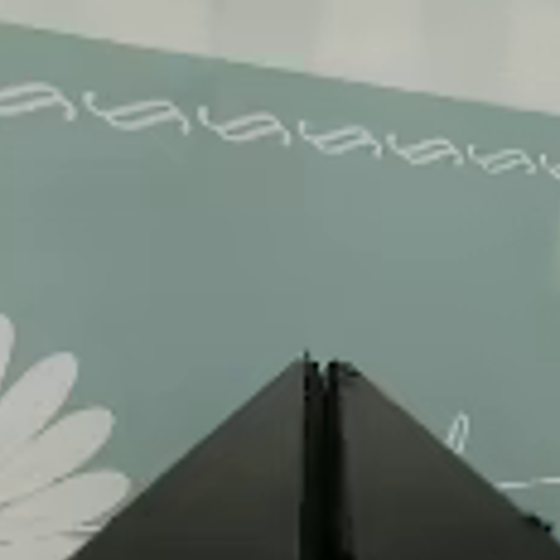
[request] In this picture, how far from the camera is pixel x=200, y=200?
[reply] 33.5 cm.
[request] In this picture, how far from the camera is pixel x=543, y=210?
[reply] 40.9 cm.
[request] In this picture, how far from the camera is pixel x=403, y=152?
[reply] 37.4 cm.
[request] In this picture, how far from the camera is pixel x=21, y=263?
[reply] 30.8 cm.
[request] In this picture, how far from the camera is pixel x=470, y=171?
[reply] 39.0 cm.
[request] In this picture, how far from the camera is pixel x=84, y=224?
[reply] 31.7 cm.
